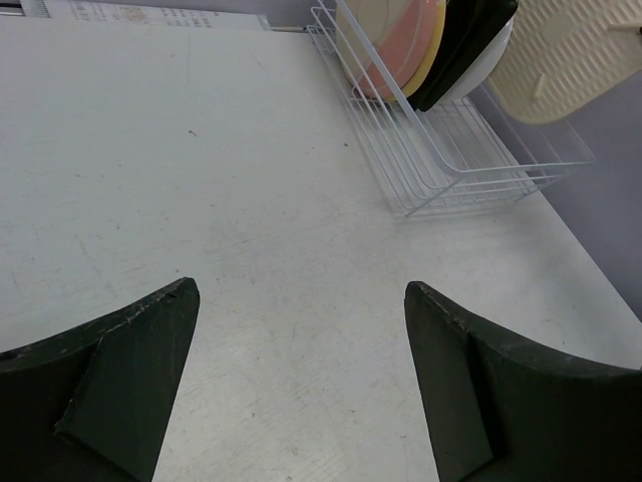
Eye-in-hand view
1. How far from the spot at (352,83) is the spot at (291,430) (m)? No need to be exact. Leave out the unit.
0.49
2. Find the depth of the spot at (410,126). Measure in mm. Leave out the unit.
630
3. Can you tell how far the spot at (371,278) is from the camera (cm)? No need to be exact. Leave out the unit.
44
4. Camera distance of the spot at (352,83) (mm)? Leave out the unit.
595
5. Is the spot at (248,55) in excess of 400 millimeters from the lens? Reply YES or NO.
YES.
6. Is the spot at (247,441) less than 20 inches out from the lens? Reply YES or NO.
YES.
